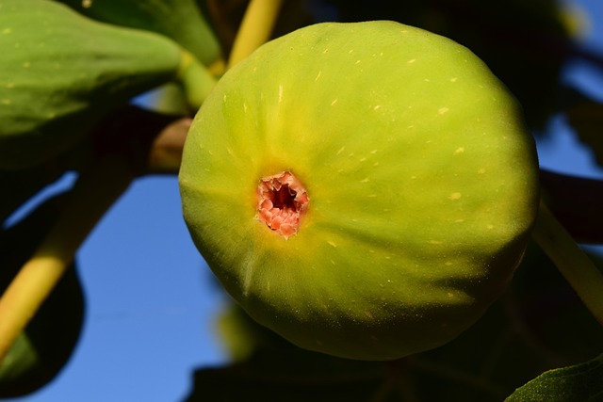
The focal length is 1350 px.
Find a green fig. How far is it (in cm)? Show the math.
Location: (360, 187)
Edge pixels: (185, 153), (532, 221)
Size in pixels = sqrt((532 - 185)**2 + (221 - 153)**2) = 354 px
Physical size ~ 4.3 cm
Depth = focal length * physical size / size in pixels = 1350 * 4.3 / 354 = 16.4 cm
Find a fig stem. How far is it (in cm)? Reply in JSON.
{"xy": [195, 79], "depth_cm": 21.3}
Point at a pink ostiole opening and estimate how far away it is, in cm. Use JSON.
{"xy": [282, 202], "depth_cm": 16.6}
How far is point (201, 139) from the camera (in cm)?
17.3
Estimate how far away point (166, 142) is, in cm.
21.3
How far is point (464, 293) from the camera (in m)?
0.163
